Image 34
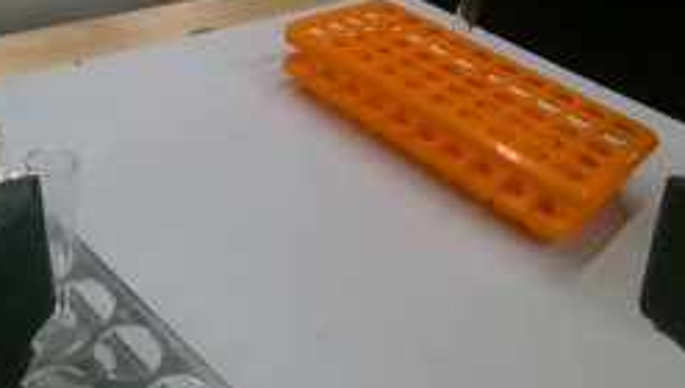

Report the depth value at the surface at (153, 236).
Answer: The photo places the surface at (153, 236) at a depth of 30.8 centimetres.
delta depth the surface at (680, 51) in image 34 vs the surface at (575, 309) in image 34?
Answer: The camera's distance to the surface at (680, 51) in image 34 is greater than its distance to the surface at (575, 309) in image 34 by 71.9 centimetres.
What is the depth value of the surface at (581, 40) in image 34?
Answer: Relative to the camera, the surface at (581, 40) in image 34 sits at a depth of 116.9 centimetres.
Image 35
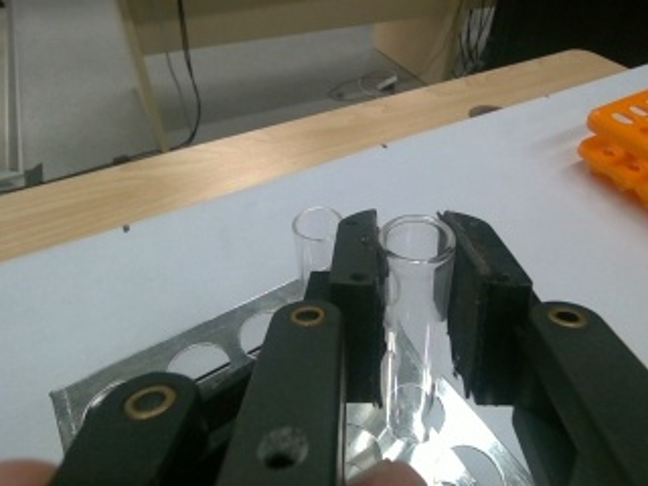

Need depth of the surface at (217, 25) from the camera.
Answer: From where the picture was taken, the surface at (217, 25) is about 135.8 centimetres away.
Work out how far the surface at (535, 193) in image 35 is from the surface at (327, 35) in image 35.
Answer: The segment joining the surface at (535, 193) in image 35 and the surface at (327, 35) in image 35 has a length of 223.6 centimetres.
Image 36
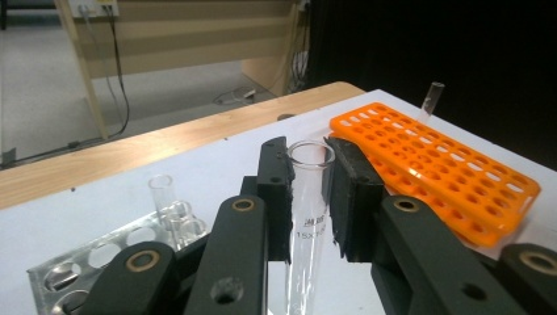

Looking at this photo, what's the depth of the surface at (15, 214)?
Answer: The depth of the surface at (15, 214) is 28.4 centimetres.
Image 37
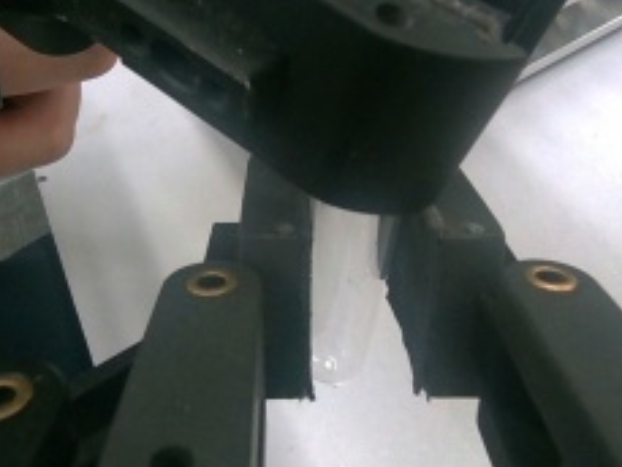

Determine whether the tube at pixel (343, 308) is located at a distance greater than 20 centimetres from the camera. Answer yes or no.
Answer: No
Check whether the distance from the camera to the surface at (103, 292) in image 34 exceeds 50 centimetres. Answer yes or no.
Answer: No
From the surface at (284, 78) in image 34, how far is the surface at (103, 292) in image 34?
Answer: Straight-line distance, the surface at (284, 78) in image 34 to the surface at (103, 292) in image 34: 31.4 centimetres.
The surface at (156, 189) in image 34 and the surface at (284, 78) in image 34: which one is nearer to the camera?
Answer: Of the surface at (156, 189) in image 34 and the surface at (284, 78) in image 34, the camera is closer to the surface at (156, 189) in image 34.
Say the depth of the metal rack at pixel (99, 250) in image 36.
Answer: Relative to the camera, the metal rack at pixel (99, 250) in image 36 sits at a depth of 18.6 centimetres.
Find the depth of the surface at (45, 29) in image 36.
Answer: The surface at (45, 29) in image 36 appears at a camera distance of 286.4 centimetres.
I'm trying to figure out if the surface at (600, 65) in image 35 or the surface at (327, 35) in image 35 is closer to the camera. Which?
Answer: Between the surface at (600, 65) in image 35 and the surface at (327, 35) in image 35, the one more in the foreground is the surface at (600, 65) in image 35.
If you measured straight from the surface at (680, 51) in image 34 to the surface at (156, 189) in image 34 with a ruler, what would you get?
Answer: The direct distance between the surface at (680, 51) in image 34 and the surface at (156, 189) in image 34 works out to 101.2 centimetres.
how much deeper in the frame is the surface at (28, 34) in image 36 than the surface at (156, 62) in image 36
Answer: Along the viewing axis, the surface at (28, 34) in image 36 lies beyond the surface at (156, 62) in image 36 by 123.5 centimetres.
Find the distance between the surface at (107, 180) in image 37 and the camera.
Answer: The surface at (107, 180) in image 37 sits 25.9 centimetres from the camera.
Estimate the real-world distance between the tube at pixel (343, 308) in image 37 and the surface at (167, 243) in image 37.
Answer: The distance separating the tube at pixel (343, 308) in image 37 and the surface at (167, 243) in image 37 is roughly 14.9 centimetres.
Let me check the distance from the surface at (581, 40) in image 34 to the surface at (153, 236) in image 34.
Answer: The distance of the surface at (581, 40) in image 34 from the surface at (153, 236) in image 34 is about 106.4 centimetres.
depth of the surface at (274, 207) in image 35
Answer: The scene depth at the surface at (274, 207) in image 35 is 30.2 centimetres.
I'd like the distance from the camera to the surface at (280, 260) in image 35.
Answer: Looking through the camera, the surface at (280, 260) in image 35 is about 26.7 centimetres away.
